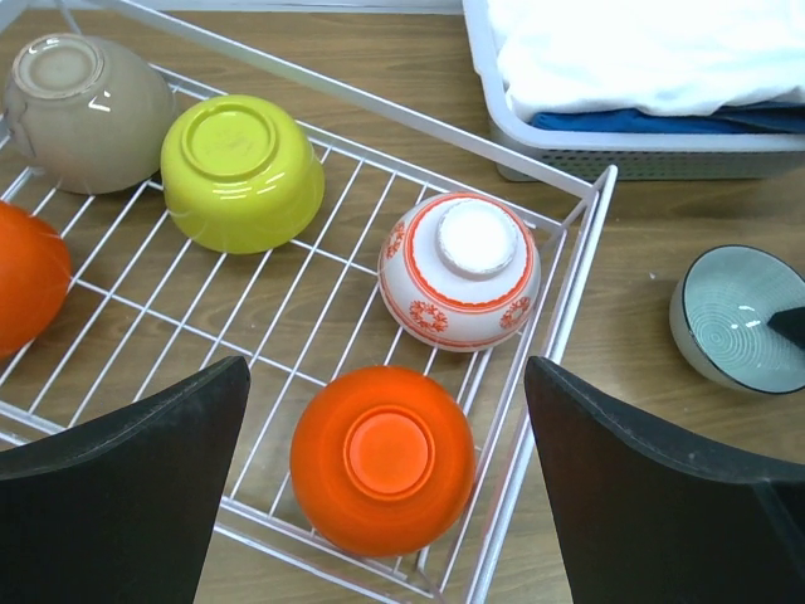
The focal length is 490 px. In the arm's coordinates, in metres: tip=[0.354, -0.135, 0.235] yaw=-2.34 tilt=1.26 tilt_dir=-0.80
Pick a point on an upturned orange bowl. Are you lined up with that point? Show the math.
Upturned orange bowl: pixel (384, 458)
Going straight down, the gripper lands at: (368, 426)
Gap right in the picture ≈ 0.008 m
Gap up in the picture ≈ -0.016 m
Picture right, in the arm's axes = (cos(yaw), sin(yaw)) = (cos(-2.34), sin(-2.34)) = (-0.696, -0.718)
Picture up, in the arm's axes = (-sin(yaw), cos(yaw)) = (0.718, -0.696)
Move = gap right × picture right + gap up × picture up = 0.008 × (-0.696, -0.718) + (-0.016) × (0.718, -0.696) = (-0.017, 0.005) m
Target = tip + move = (0.354, -0.135) + (-0.017, 0.005) = (0.337, -0.130) m
Length of the move = √((-0.017)² + 0.005²) = 0.018 m
Lined up (within 0.02 m)? 0.018 < 0.02, so yes
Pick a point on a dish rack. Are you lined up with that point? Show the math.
Dish rack: pixel (601, 189)
Going straight down, the gripper lands at: (368, 426)
Gap right in the picture ≈ 0.136 m
Gap up in the picture ≈ 0.140 m
Picture right, in the arm's axes = (cos(yaw), sin(yaw)) = (cos(-2.34), sin(-2.34)) = (-0.696, -0.718)
Picture up, in the arm's axes = (-sin(yaw), cos(yaw)) = (0.718, -0.696)
Move = gap right × picture right + gap up × picture up = 0.136 × (-0.696, -0.718) + 0.140 × (0.718, -0.696) = (0.006, -0.195) m
Target = tip + move = (0.354, -0.135) + (0.006, -0.195) = (0.360, -0.330) m
Length of the move = √(0.006² + (-0.195)²) = 0.195 m
Lined up (within 0.02 m)? 0.195 ≥ 0.02, so no
